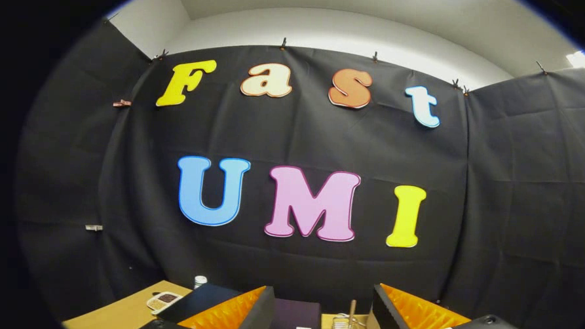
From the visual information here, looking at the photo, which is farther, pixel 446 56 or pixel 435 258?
pixel 446 56

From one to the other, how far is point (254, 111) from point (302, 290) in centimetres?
86.5

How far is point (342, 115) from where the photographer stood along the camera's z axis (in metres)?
0.900

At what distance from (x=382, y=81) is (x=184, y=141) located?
0.990 metres

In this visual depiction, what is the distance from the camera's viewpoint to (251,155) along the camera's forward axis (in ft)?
2.782

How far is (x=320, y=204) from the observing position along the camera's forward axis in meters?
0.801

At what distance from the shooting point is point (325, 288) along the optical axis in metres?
0.710

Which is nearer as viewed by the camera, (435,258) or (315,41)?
(435,258)

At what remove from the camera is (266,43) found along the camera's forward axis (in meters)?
1.005

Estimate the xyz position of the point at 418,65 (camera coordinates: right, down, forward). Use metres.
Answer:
(0.736, -0.768, 1.054)

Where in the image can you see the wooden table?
(112, 324)

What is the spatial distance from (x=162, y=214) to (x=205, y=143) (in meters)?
0.387

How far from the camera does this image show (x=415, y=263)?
29.03 inches

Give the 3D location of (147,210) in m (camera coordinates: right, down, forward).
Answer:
(-0.634, 0.187, 0.753)

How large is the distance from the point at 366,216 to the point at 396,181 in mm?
219

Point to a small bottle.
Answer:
[200, 280]

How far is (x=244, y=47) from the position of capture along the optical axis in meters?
0.989

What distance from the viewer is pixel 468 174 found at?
33.63 inches
